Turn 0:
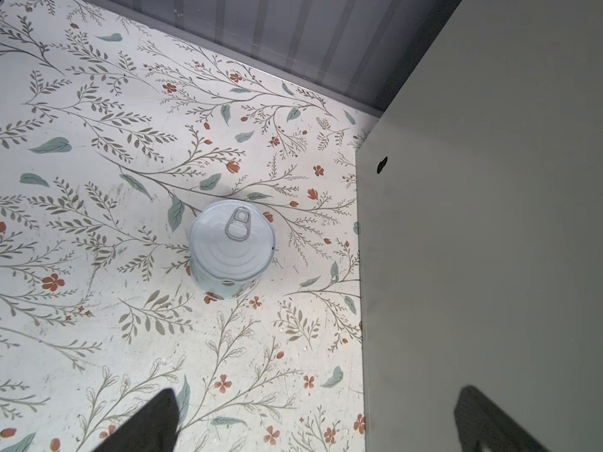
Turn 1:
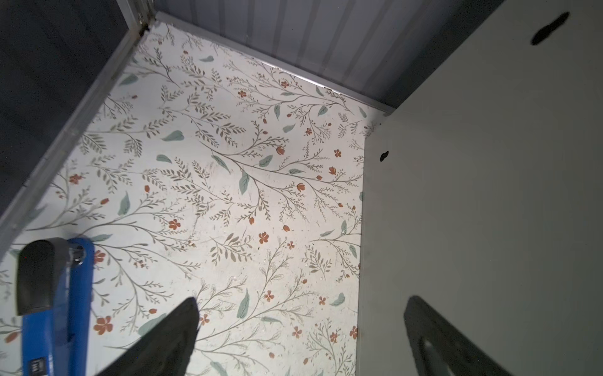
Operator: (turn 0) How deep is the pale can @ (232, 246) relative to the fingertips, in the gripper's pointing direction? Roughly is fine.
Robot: 6 in.
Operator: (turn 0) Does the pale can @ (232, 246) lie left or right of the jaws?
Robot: Left.
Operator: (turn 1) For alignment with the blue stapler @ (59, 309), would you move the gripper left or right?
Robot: Left.
